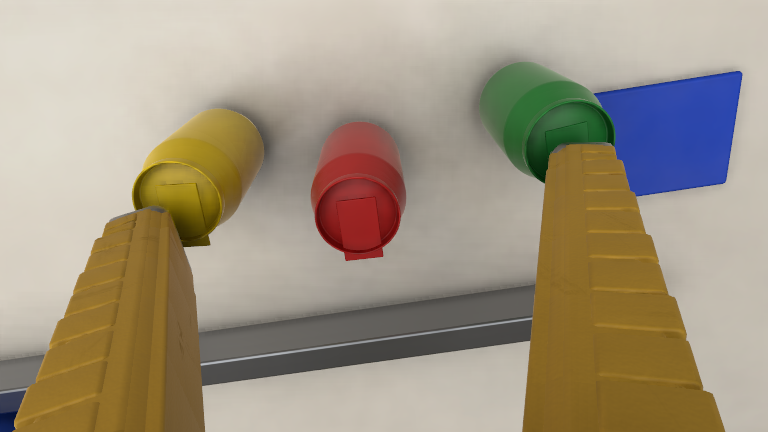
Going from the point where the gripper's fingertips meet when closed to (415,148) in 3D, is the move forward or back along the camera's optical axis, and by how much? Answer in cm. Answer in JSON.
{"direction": "forward", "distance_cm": 7.0}

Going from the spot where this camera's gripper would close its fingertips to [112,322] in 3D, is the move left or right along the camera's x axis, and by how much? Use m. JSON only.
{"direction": "left", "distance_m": 0.048}

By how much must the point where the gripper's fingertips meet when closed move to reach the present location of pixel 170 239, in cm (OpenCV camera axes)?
(-5.4, 0.8, -2.5)

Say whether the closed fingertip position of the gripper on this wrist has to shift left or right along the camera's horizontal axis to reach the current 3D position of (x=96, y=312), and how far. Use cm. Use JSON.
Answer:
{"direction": "left", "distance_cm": 5.4}

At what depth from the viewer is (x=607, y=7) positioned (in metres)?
0.21

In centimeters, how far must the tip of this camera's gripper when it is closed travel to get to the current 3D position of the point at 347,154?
2.5

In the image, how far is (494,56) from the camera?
221 millimetres

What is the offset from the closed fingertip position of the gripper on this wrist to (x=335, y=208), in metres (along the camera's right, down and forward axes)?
(-0.010, -0.001, 0.007)

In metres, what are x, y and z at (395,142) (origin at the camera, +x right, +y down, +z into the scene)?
(0.005, -0.035, 0.237)

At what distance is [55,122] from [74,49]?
0.04m

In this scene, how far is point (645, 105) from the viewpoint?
0.23 metres

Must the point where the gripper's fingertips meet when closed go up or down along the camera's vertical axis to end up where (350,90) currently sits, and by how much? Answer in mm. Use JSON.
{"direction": "up", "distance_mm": 55}

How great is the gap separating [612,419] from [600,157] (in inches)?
3.71

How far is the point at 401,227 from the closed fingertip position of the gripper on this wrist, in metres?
0.09

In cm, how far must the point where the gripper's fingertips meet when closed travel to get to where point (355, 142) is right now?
3.6

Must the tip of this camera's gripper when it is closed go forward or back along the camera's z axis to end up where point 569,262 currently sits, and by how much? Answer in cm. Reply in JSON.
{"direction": "back", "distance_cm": 7.1}

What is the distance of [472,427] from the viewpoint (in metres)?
0.32

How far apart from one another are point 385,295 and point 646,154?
148mm

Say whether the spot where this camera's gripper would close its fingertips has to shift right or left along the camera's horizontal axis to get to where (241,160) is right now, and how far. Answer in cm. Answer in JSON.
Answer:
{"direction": "left", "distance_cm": 4.7}

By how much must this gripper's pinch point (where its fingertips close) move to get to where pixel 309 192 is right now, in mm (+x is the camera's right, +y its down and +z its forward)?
(-30, -10, 78)
